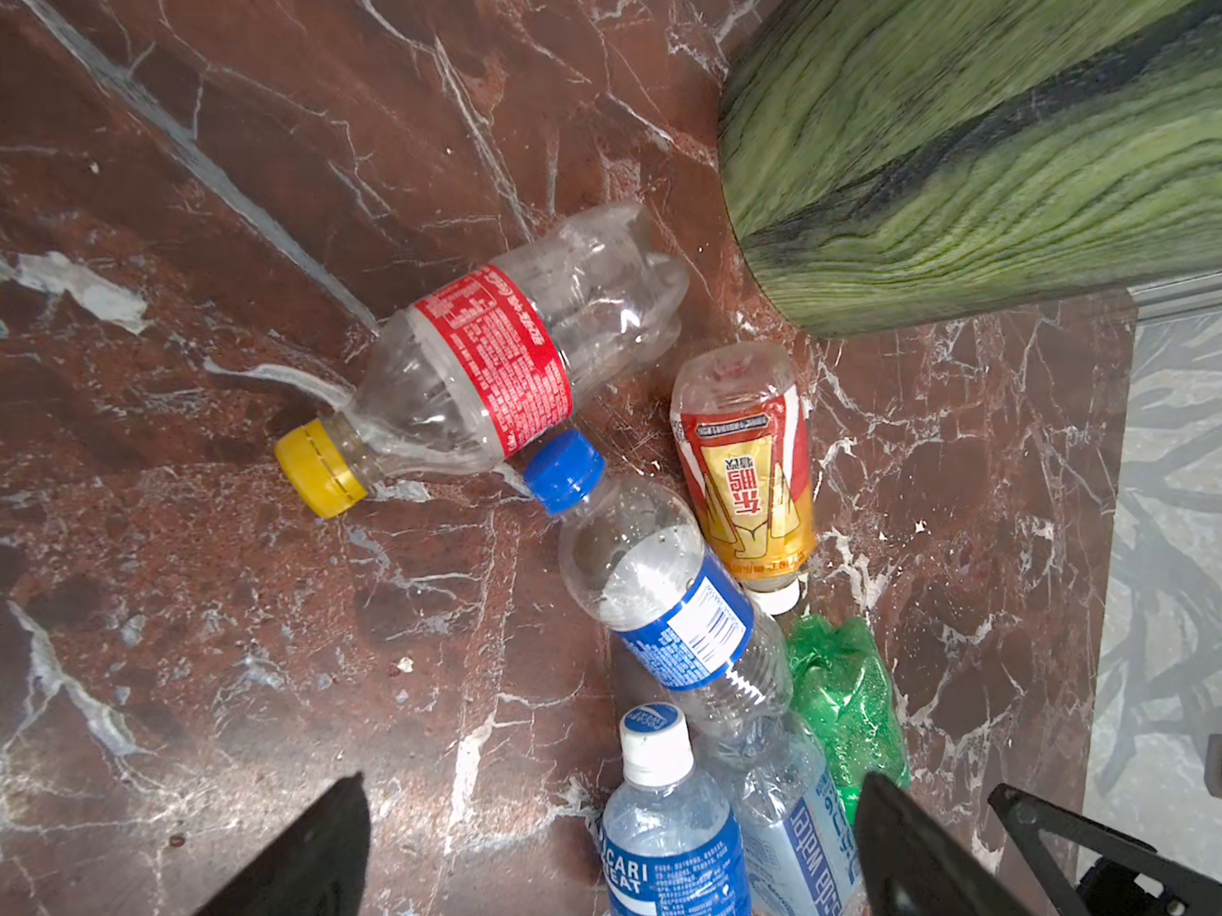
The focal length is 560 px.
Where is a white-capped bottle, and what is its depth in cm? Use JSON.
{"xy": [672, 830], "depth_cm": 23.2}
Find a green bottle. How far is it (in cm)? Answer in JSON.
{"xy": [842, 703], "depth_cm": 28.6}
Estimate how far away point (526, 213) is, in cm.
25.2
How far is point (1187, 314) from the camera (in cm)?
70.5
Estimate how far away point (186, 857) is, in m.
0.19
